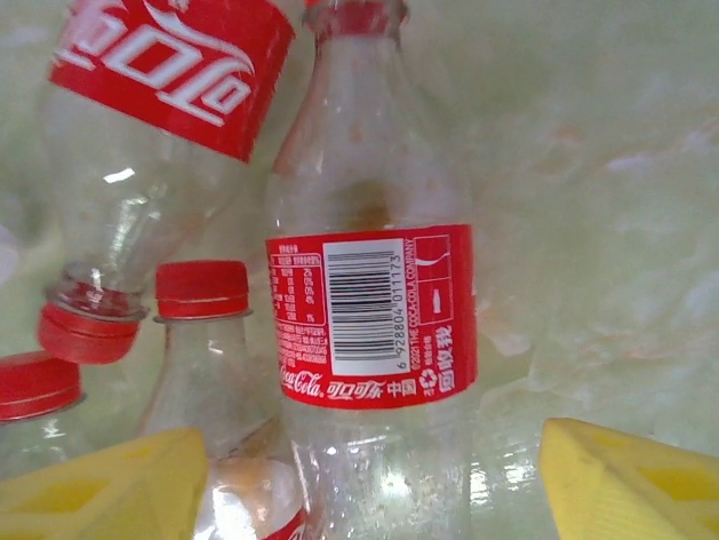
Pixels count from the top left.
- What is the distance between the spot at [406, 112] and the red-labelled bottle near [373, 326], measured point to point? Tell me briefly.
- Roughly 6.3 cm.
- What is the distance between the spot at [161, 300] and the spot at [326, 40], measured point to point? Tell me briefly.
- Roughly 9.6 cm.
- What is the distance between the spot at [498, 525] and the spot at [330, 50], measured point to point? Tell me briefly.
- Roughly 18.3 cm.
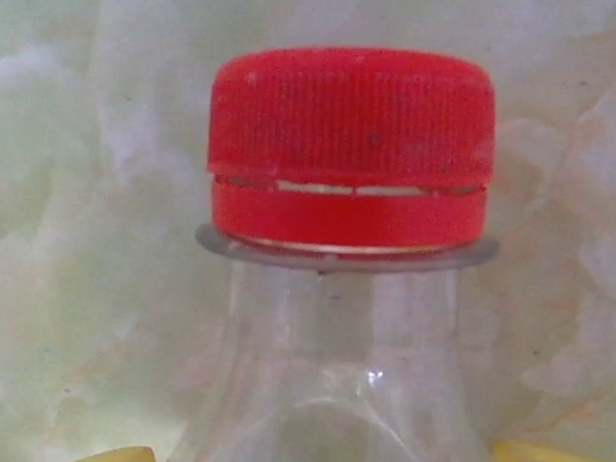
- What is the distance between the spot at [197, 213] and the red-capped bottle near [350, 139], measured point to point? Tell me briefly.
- Roughly 3.9 cm.
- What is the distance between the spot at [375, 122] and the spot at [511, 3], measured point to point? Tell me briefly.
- Roughly 3.2 cm.
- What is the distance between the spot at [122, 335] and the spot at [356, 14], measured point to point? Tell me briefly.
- Roughly 7.0 cm.
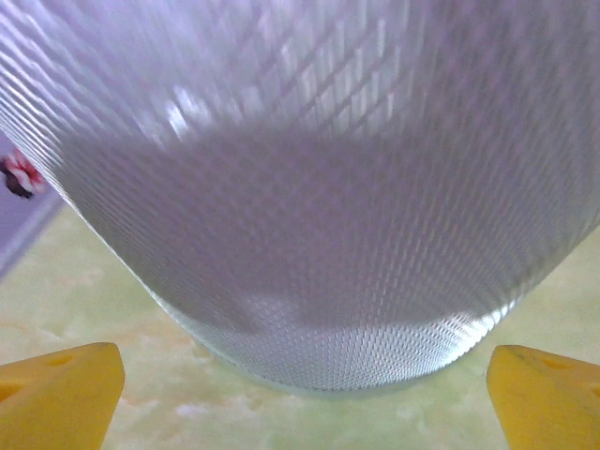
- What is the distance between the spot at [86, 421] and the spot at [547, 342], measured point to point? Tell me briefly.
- Roughly 19.8 cm.
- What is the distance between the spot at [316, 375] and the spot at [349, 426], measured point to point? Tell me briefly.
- Roughly 4.3 cm.
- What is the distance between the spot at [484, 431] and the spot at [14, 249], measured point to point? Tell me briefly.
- Roughly 31.2 cm.
